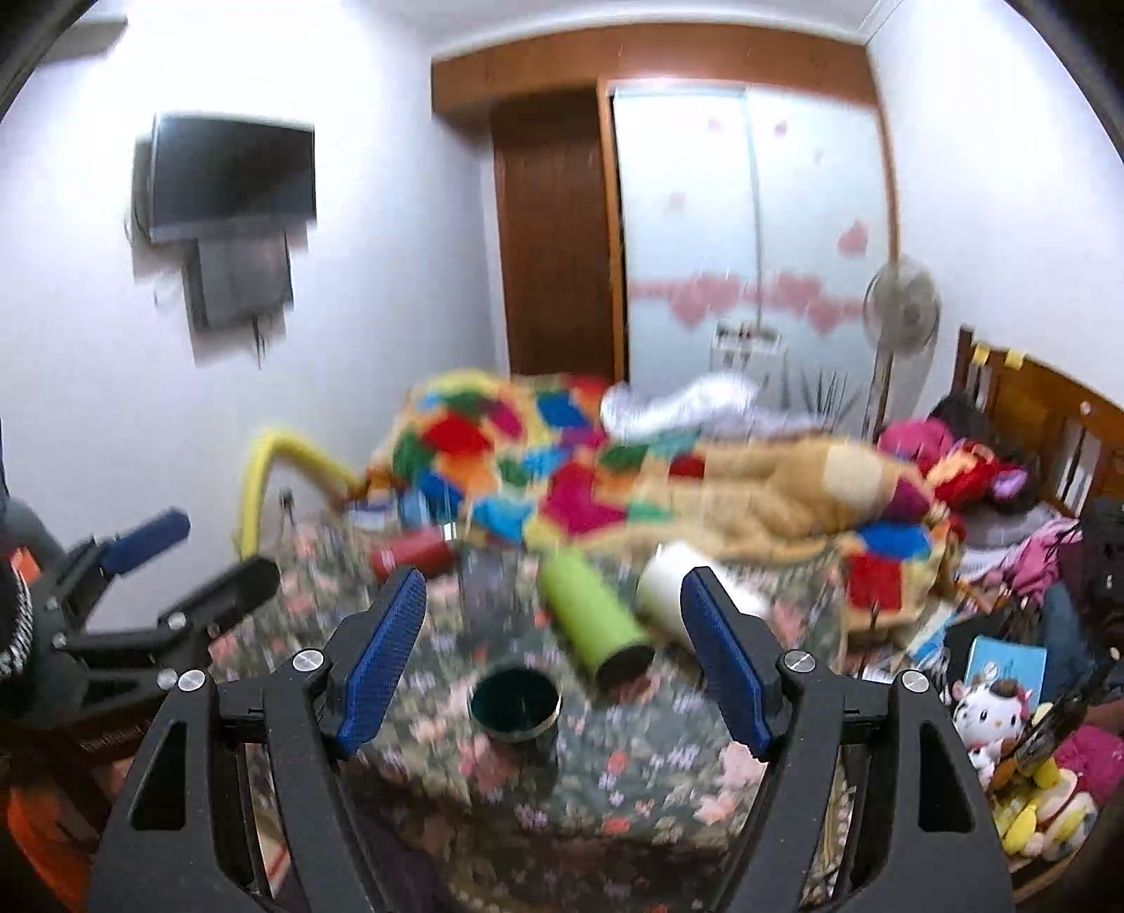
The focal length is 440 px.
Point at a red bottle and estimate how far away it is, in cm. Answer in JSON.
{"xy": [427, 550], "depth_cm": 54.9}
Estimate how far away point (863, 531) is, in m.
0.632
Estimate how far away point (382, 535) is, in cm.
85.6
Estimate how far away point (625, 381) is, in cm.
231.7
